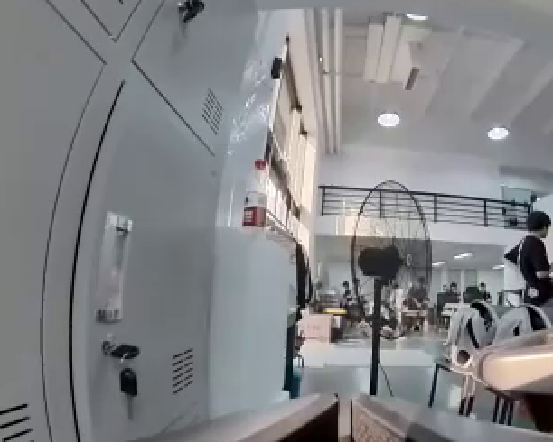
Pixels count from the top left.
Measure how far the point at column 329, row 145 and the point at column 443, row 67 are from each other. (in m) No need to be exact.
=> Best guess: 2.7 meters.
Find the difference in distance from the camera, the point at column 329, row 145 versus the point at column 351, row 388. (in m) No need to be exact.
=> 3.7 meters, approximately.
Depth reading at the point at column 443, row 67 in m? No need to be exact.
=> The depth is 3.9 meters.
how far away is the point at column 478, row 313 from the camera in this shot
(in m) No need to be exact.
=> 1.3 meters.
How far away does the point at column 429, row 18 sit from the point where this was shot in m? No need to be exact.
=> Maybe 3.2 meters.
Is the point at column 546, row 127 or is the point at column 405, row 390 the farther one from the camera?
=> The point at column 546, row 127 is deeper.
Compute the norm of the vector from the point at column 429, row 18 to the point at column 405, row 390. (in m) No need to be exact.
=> Roughly 4.8 meters.
